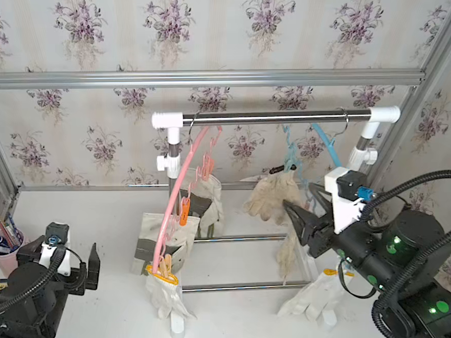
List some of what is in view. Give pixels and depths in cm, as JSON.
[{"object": "blue pens in bucket", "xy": [7, 239], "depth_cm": 98.3}]
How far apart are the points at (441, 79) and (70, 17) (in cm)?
93.2
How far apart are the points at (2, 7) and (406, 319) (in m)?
0.997
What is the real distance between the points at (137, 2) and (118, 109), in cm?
28.8
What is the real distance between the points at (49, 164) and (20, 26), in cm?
42.0
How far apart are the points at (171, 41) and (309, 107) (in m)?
0.434
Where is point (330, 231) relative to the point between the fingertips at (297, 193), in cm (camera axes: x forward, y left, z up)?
-8.5, -2.2, -6.3
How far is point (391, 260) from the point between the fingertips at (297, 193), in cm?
19.4
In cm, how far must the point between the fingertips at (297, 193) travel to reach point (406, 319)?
25.1
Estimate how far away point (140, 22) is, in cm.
89.6
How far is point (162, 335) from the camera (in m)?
0.910
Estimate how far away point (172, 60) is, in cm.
96.9
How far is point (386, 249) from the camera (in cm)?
48.2
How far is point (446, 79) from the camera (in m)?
0.936
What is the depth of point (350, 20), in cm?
89.4
